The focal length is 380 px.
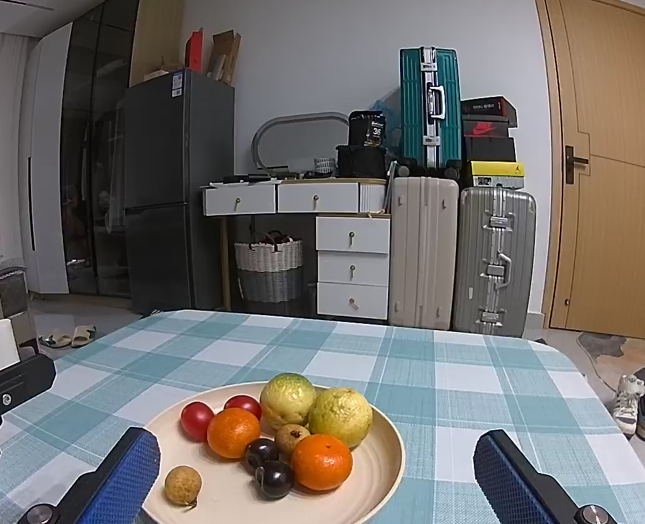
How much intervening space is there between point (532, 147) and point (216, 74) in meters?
1.966

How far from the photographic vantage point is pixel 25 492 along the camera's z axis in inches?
7.20

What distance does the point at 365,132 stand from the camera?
170.5 cm

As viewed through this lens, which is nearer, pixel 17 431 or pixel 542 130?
pixel 17 431

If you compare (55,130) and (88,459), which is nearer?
(88,459)

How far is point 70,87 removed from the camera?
224.5 centimetres

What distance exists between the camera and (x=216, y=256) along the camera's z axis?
214.3cm

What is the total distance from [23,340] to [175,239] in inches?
38.48

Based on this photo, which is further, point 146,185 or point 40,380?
point 146,185

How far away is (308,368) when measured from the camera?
432 mm

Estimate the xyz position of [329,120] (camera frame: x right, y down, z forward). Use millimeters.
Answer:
(44, -822, 2097)

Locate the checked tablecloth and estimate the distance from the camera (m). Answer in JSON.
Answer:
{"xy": [474, 390], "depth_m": 0.371}

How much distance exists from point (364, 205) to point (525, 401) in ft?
4.784

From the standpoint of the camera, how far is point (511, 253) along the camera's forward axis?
4.923ft

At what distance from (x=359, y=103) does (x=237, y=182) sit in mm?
860

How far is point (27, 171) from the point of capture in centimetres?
246.0

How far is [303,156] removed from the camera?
217.5cm

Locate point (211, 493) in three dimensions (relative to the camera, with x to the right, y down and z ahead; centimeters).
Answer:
(-7.6, 15.3, 21.5)
